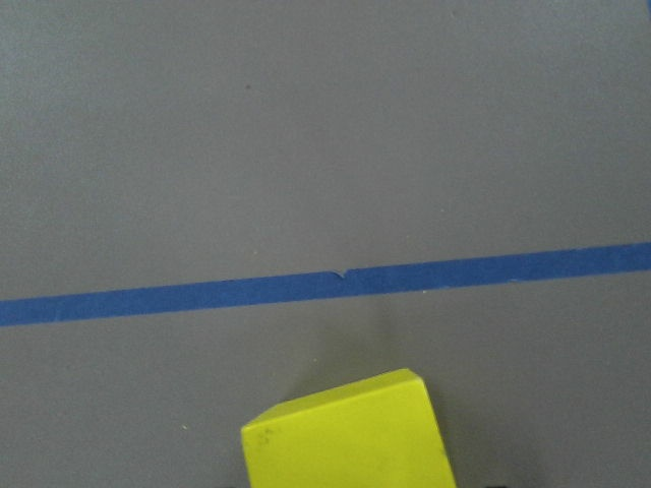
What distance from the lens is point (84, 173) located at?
0.191 metres

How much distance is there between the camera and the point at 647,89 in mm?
178

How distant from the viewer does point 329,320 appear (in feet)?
0.566

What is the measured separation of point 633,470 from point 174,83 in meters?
0.221

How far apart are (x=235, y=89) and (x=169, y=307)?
0.091 m

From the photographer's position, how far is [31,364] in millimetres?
179

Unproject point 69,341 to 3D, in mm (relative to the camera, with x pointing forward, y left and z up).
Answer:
(179, 97, -36)

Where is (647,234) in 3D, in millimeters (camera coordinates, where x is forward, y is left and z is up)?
(169, -116, 4)

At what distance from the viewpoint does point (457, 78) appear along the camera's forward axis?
18.5 centimetres

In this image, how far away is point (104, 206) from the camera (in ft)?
0.615

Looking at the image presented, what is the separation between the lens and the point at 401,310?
171mm

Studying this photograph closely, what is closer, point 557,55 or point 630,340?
point 630,340

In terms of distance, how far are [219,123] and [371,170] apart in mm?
64

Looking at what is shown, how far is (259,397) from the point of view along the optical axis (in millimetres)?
170

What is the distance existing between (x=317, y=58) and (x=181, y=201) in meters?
0.080

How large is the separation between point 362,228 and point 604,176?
9.1 centimetres

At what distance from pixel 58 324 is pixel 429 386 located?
0.141m

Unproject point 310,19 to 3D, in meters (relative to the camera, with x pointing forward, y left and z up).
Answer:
(0.194, 0.006, 0.093)

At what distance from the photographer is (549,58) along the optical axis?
183 millimetres
